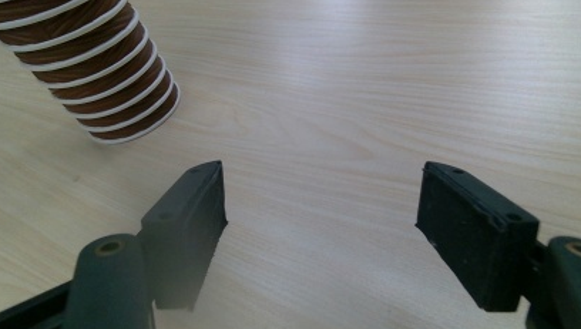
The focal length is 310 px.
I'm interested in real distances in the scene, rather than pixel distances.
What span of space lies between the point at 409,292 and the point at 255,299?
75 millimetres

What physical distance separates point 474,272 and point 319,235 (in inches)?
3.99

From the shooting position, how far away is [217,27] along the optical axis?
0.36 m

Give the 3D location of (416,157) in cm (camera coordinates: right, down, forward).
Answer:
(7.9, -0.4, 19.2)

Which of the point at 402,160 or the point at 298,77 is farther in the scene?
the point at 298,77

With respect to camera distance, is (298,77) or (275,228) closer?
(275,228)

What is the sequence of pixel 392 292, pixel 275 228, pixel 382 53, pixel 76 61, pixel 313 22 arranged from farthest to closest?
pixel 313 22 > pixel 382 53 > pixel 76 61 > pixel 275 228 > pixel 392 292

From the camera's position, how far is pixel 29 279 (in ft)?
0.62

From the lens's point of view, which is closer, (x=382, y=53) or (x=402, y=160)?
(x=402, y=160)

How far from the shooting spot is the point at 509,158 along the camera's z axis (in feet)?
0.59

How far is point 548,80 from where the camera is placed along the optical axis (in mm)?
211

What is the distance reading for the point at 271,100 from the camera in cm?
25.5

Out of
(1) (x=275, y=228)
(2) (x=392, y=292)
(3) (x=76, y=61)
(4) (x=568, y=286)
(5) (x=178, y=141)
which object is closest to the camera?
(4) (x=568, y=286)

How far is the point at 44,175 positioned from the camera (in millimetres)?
250

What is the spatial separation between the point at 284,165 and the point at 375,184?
6.1 centimetres

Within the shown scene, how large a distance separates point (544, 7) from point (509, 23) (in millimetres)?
39

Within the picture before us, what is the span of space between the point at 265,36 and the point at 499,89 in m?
0.22

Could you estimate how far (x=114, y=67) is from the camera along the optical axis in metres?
0.22

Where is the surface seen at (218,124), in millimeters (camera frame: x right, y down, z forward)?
(-57, -32, 249)

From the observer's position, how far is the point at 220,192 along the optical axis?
104mm

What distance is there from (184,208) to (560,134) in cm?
21.9

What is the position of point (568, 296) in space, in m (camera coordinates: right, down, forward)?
(0.048, 0.023, 0.053)

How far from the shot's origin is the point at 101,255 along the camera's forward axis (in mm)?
62
